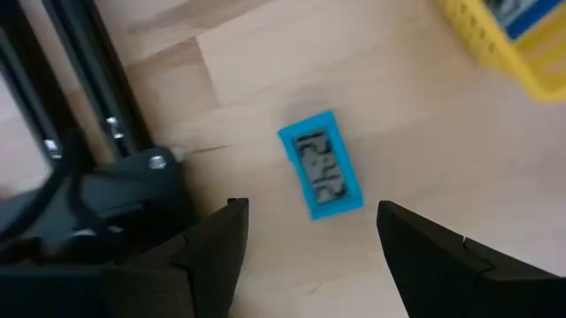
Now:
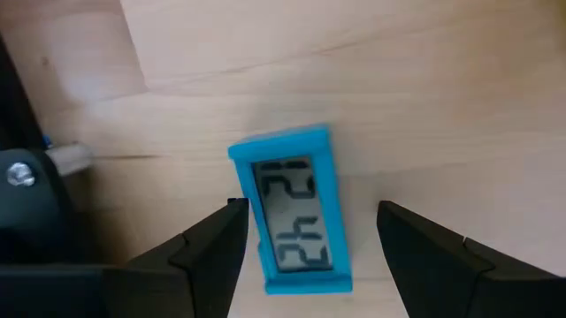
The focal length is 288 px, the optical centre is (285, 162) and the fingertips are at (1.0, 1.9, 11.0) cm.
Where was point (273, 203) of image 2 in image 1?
[308, 161]
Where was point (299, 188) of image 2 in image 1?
[322, 148]
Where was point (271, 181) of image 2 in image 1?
[304, 147]
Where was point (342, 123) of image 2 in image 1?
[341, 107]
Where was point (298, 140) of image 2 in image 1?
[317, 120]
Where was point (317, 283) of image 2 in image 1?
[342, 205]
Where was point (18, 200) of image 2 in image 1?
[154, 179]
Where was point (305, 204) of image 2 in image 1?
[327, 157]
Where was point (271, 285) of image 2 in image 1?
[314, 213]
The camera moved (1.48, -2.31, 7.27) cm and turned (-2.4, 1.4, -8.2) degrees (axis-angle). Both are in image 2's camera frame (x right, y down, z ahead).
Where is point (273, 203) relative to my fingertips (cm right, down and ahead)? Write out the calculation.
Match in image 1: (308, 161)
Lens distortion: small
With the camera's turn undone = (308, 161) rotated by (2.4, -1.4, 8.2) degrees = (302, 152)
Parallax in y = 152 − 203 = -51 px
Pixels from centre = 152 − 162 = -10 px
Depth = (focal length × move down − pixels from centre × move ahead) / parallax = (288 × (-2.31) − (-10) × 7.27) / (-51) = (-665.28 − (-72.7)) / (-51) = -592.58 / (-51) = 11.6 cm
Right of the camera = (x − centre x) × depth / focal length = (273 − 285) × 11.6 / 288 = -0.5 cm
Down from the camera = (y − centre y) × depth / focal length = (203 − 162) × 11.6 / 288 = 1.7 cm
Offset = (right, down, depth) − fingertips = (-0.5, 1.7, 11.6) − (1.0, 1.9, 11.0) = (-1.5, -0.2, 0.6) cm
If I closed now, would that point be between the fingertips? maybe
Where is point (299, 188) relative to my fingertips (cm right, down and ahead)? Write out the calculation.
Match in image 1: (322, 148)
Lens distortion: small
With the camera's turn undone = (322, 148) rotated by (2.4, -1.4, 8.2) degrees = (317, 141)
Parallax in y = 141 − 188 = -47 px
Pixels from centre = 141 − 162 = -21 px
Depth = (focal length × move down − pixels from centre × move ahead) / parallax = (288 × (-2.31) − (-21) × 7.27) / (-47) = (-665.28 − (-152.67)) / (-47) = -512.61 / (-47) = 10.9 cm
Right of the camera = (x − centre x) × depth / focal length = (299 − 285) × 10.9 / 288 = 0.5 cm
Down from the camera = (y − centre y) × depth / focal length = (188 − 162) × 10.9 / 288 = 1.0 cm
Offset = (right, down, depth) − fingertips = (0.5, 1.0, 10.9) − (1.0, 1.9, 11.0) = (-0.5, -0.9, -0.1) cm
If I closed now, would that point be between the fingertips? yes
